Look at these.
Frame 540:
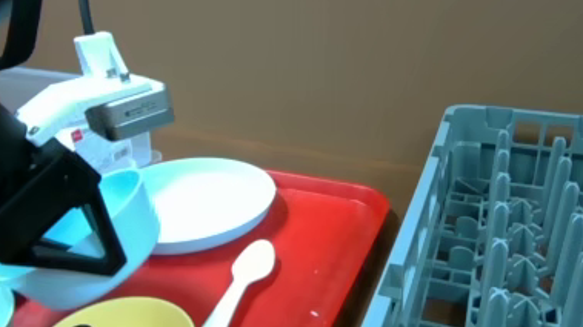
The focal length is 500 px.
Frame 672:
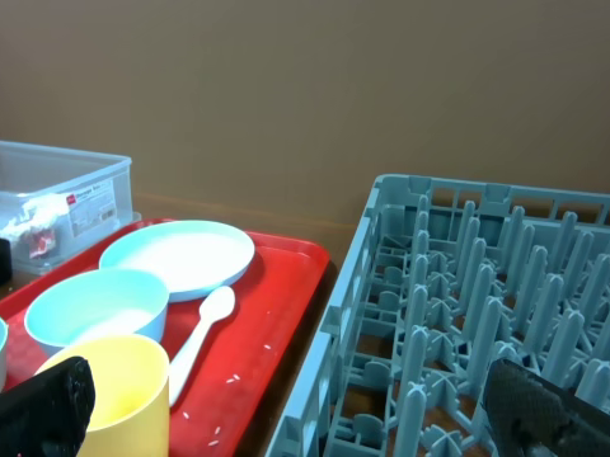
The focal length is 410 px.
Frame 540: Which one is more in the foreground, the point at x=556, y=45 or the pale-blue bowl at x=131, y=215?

pale-blue bowl at x=131, y=215

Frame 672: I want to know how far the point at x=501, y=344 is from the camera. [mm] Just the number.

355

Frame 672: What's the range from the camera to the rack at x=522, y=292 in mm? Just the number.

434

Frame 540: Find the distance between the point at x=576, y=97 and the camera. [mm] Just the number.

527

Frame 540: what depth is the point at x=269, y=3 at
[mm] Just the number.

644

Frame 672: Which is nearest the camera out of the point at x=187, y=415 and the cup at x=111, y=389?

cup at x=111, y=389

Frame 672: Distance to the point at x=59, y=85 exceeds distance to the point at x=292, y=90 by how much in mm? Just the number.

123

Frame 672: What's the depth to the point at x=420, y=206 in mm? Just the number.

539

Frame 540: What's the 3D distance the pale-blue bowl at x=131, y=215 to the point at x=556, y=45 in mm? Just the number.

461

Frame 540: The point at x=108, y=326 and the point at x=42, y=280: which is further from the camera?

point at x=42, y=280

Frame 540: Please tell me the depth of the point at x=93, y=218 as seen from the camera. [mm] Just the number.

297

